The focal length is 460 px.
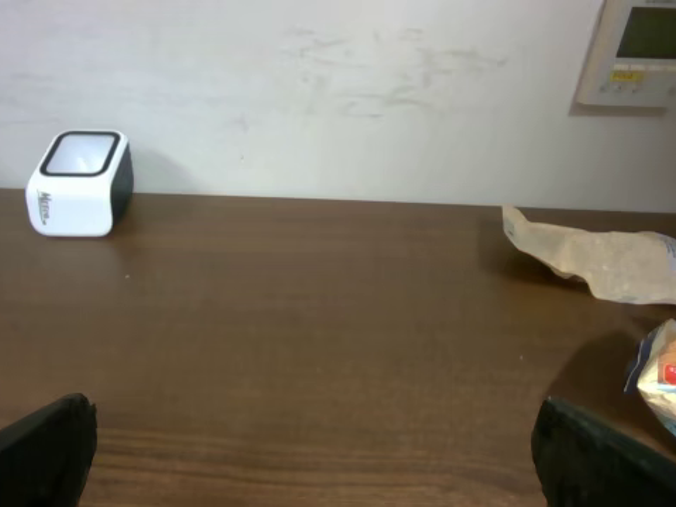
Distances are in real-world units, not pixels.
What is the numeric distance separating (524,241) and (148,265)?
394 mm

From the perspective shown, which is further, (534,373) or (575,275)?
(575,275)

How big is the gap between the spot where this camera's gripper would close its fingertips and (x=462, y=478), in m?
0.221

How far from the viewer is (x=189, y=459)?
271 millimetres

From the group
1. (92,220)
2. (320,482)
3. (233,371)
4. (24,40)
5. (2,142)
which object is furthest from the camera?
(2,142)

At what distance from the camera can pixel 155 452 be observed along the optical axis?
27.3 cm

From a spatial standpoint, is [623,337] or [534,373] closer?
[534,373]

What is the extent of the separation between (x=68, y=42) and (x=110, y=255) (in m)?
0.274

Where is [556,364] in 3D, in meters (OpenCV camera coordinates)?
(0.173, 0.088, 0.371)

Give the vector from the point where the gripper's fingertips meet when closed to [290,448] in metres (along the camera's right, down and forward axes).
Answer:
(-0.024, 0.087, 0.189)

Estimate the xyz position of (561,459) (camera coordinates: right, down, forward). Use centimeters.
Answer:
(4.1, 3.8, 8.7)

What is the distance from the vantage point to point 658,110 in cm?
58.7

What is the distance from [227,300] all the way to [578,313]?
324 millimetres

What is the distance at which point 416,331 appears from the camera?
39.4 centimetres

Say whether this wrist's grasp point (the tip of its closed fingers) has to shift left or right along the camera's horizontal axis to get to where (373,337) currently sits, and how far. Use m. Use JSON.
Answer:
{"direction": "right", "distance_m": 0.035}

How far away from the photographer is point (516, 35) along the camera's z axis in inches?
21.20

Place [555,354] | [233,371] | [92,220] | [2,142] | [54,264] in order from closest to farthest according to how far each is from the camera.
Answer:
[233,371] < [555,354] < [54,264] < [92,220] < [2,142]

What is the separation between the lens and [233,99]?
0.565 metres

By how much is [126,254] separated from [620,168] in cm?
63.0

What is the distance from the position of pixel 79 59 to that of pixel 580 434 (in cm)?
63.6

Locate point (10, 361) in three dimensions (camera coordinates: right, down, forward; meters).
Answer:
(-0.247, 0.081, 0.328)

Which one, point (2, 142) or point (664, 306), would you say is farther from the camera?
point (2, 142)

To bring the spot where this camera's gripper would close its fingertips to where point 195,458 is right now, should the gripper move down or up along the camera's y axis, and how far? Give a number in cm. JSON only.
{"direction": "down", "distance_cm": 9.0}

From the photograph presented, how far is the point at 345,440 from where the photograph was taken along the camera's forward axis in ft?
0.959

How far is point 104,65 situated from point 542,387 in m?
0.580

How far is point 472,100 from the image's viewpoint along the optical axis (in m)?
0.575

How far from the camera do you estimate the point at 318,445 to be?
0.944ft
